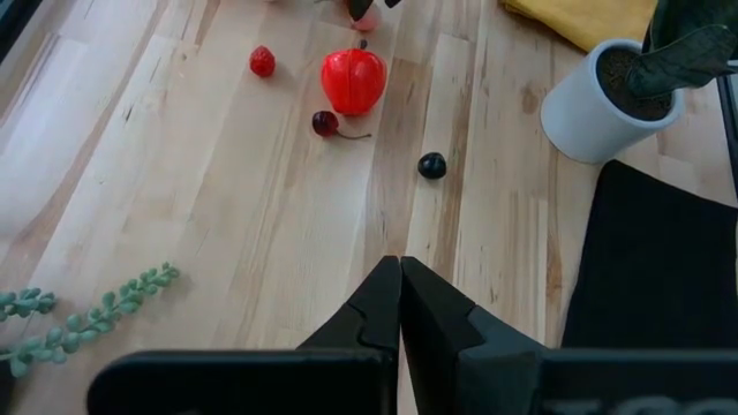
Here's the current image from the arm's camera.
Question: Tell me which of point column 535, row 268 and point column 164, row 307 is more distant from the lens.
Answer: That's point column 535, row 268.

Question: What depth does the camera see point column 687, row 150 at?
Answer: Estimated at 415 mm.

Question: How far is point column 349, row 98 from where the picture was taken?
Answer: Around 319 mm.

Question: Distance of point column 125, row 70 from the lens?
Answer: Looks like 324 mm.

Question: From point column 66, row 187, how far is point column 687, row 150?
Answer: Somewhere around 607 mm.

Question: Estimate depth: point column 66, row 187.
Answer: Somewhere near 285 mm.

Question: From point column 349, row 98, how far is point column 640, row 110?
Answer: Straight line: 254 mm.

Question: camera to point column 640, row 110 distance pls
Answer: I'd estimate 324 mm.

